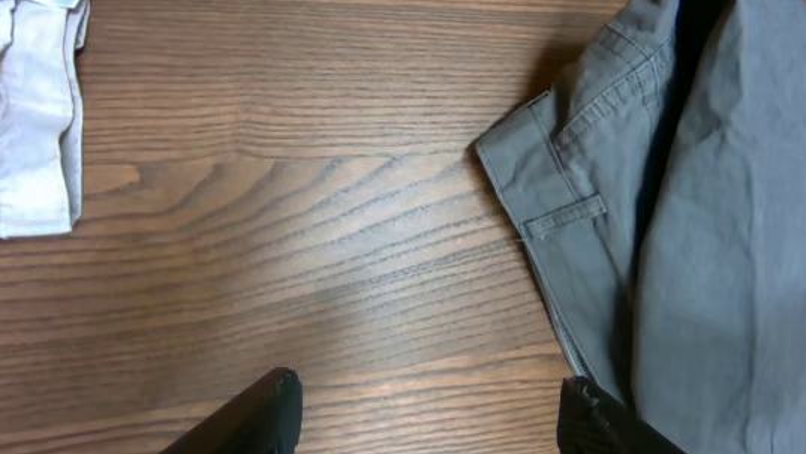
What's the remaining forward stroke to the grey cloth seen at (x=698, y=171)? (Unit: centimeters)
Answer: Roughly 15.2cm ahead of the tips.
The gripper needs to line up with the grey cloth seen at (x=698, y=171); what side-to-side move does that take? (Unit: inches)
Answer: 5.1in right to line up with the grey cloth seen at (x=698, y=171).
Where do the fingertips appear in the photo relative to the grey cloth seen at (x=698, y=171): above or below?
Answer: The fingertips appear below the grey cloth seen at (x=698, y=171) in the photo.
